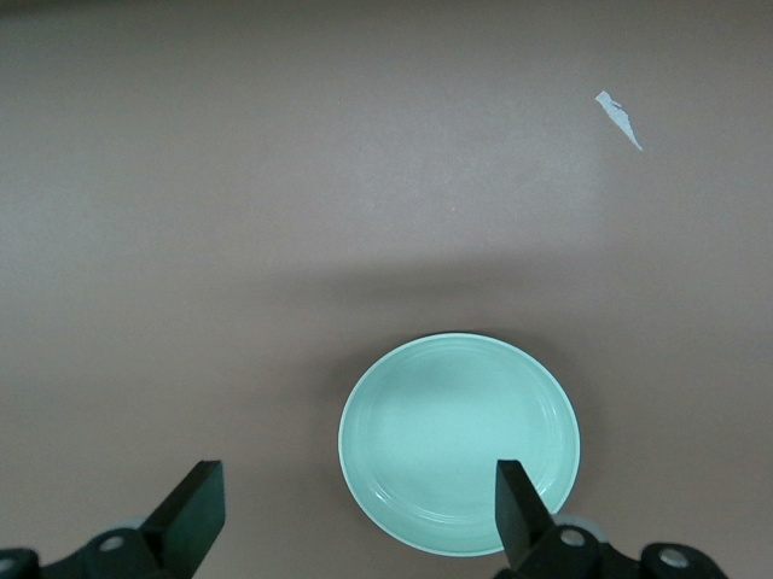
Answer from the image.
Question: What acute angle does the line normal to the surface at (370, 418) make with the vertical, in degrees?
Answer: approx. 23 deg

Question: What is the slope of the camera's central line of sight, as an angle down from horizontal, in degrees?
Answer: approx. 79 deg

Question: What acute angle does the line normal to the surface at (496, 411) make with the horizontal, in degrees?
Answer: approx. 88 deg

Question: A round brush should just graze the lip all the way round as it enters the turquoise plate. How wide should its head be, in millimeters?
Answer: approx. 188 mm

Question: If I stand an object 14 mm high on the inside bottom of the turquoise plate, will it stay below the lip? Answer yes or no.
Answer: yes

